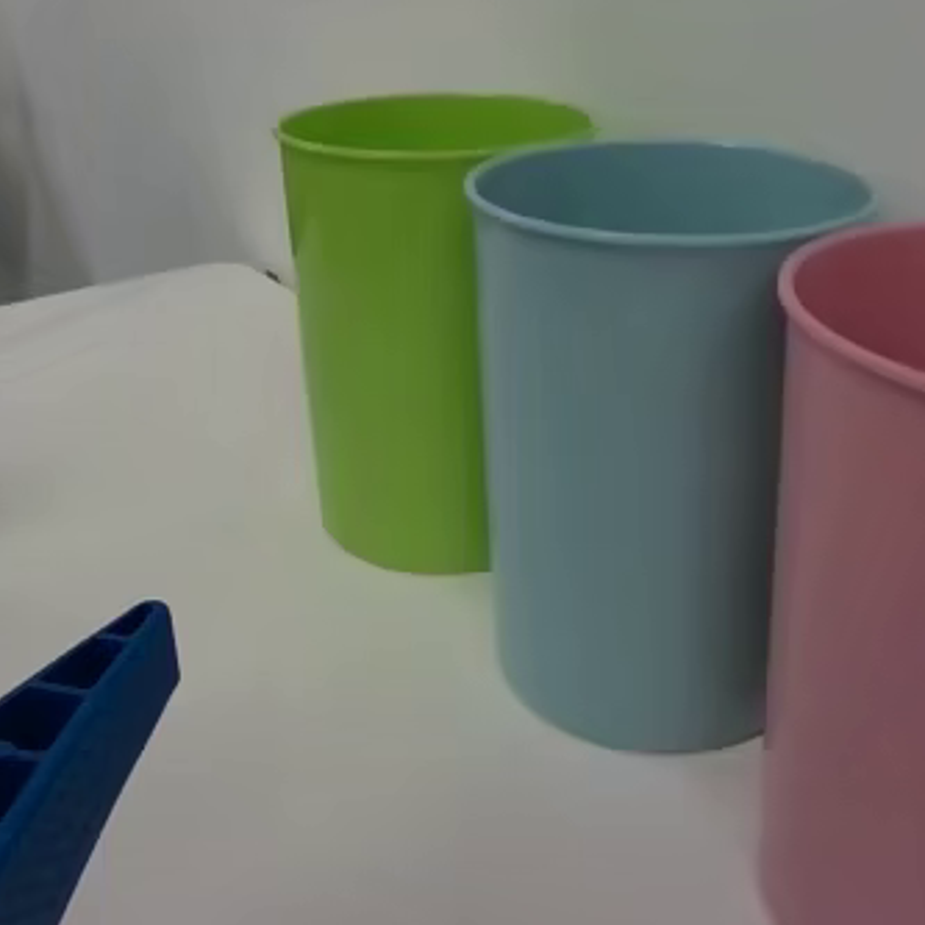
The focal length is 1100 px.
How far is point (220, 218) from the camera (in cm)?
108.4
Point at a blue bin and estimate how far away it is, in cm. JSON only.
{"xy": [631, 345], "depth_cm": 37.8}
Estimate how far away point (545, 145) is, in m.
0.48
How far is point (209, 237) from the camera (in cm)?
112.3
